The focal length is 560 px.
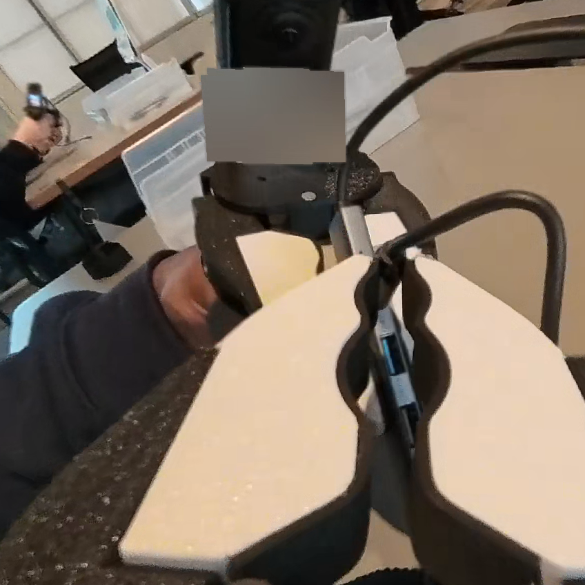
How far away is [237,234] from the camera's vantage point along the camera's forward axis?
0.22 meters

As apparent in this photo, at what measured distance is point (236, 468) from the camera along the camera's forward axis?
77 millimetres

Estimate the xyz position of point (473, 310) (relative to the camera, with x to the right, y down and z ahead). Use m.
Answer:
(0.035, 0.004, 0.103)

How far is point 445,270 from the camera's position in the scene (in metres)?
0.12

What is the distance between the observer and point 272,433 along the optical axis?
8.1cm

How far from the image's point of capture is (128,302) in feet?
1.02

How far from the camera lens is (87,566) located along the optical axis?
6.7 centimetres

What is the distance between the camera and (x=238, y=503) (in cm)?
7.2

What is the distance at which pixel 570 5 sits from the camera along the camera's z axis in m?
0.60

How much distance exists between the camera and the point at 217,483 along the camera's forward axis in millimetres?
75
